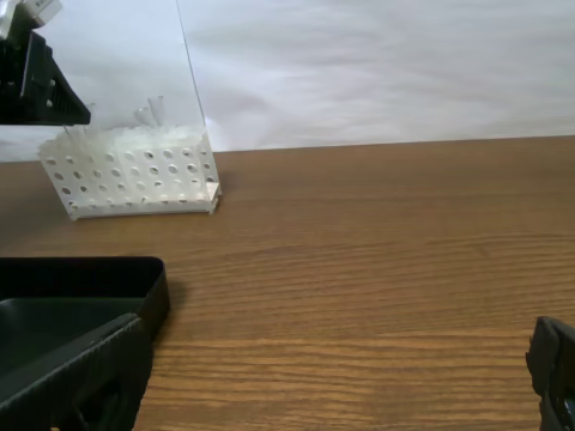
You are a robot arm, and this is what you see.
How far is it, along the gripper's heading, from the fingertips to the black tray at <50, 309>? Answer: 190 mm.
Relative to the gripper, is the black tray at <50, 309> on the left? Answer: Yes.
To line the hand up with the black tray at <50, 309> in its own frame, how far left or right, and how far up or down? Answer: Left by 261 mm / down by 162 mm.
